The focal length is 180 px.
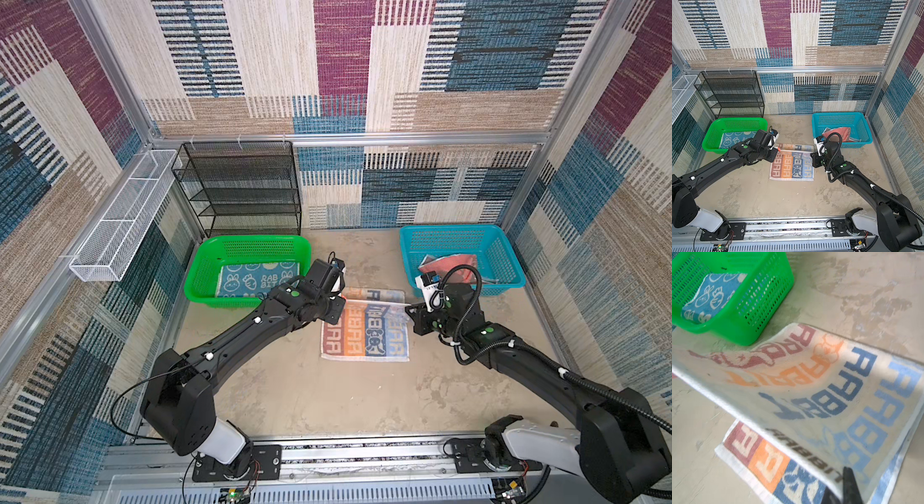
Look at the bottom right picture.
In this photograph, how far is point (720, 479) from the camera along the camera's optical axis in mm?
303

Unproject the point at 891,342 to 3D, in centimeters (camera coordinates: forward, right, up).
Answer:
(24.4, 14.2, 5.1)

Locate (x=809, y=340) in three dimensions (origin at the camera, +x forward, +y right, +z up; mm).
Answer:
(317, 24, 62)

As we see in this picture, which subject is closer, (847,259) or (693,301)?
(847,259)

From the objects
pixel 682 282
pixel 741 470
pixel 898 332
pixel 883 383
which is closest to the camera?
pixel 883 383

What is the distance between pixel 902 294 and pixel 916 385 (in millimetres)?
164

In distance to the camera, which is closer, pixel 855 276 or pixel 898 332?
pixel 898 332

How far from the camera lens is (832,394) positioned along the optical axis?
0.238 metres

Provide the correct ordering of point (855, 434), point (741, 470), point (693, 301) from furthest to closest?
point (693, 301) → point (741, 470) → point (855, 434)

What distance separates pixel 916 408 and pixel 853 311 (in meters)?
0.198

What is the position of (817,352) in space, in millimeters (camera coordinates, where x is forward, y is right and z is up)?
(296, 35, 39)

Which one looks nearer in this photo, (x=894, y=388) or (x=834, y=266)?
(x=894, y=388)

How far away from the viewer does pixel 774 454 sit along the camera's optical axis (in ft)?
0.892

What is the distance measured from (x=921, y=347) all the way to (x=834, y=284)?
0.228 meters

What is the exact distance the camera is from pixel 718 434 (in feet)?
1.141

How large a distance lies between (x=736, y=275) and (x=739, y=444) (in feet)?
1.229

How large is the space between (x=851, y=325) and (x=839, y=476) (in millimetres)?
263

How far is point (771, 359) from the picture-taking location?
0.896 ft

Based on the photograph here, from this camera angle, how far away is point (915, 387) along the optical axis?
19.4cm

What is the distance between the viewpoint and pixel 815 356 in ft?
0.964

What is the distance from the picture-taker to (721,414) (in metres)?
0.365

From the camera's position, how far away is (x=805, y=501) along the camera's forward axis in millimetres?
221

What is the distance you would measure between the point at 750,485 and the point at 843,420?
0.534 ft
